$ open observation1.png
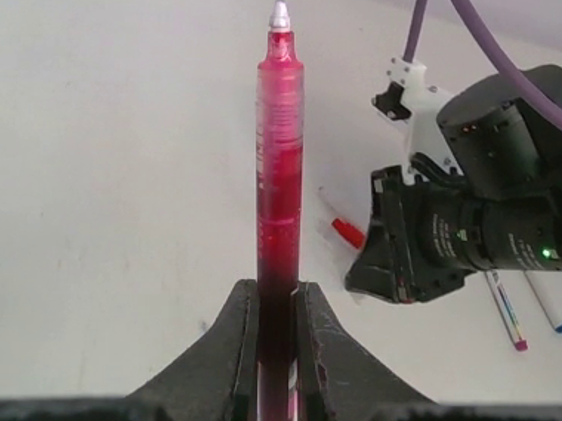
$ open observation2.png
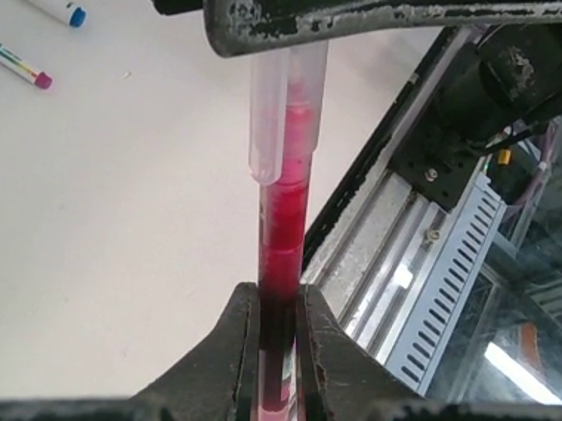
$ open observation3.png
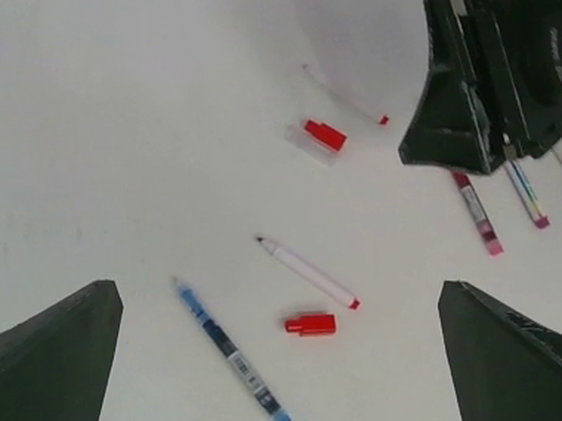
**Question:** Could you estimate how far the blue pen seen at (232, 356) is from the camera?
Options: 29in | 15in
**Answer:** 15in

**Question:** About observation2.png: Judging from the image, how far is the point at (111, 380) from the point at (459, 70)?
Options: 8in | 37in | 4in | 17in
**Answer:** 17in

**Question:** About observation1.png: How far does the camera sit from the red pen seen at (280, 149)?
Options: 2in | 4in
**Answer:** 4in

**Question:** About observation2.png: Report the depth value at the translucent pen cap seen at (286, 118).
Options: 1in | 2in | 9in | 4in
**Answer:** 4in

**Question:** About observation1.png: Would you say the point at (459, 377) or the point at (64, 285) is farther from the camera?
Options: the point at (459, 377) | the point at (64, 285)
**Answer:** the point at (459, 377)

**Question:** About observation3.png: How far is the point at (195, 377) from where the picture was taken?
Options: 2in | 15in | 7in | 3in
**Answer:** 15in

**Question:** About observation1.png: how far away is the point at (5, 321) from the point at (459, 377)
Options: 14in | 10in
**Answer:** 14in

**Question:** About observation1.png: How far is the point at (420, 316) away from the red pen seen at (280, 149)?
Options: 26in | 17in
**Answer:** 17in

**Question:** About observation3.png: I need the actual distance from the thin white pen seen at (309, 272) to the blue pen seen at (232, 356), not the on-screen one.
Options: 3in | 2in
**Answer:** 3in

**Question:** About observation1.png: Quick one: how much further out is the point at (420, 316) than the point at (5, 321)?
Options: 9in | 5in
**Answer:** 5in

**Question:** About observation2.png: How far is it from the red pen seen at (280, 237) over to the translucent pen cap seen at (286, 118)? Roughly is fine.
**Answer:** 1in

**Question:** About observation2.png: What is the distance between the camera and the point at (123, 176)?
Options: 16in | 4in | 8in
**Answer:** 16in

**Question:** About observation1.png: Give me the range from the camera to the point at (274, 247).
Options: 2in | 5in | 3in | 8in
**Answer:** 5in

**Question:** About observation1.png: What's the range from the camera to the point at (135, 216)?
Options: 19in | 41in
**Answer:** 19in

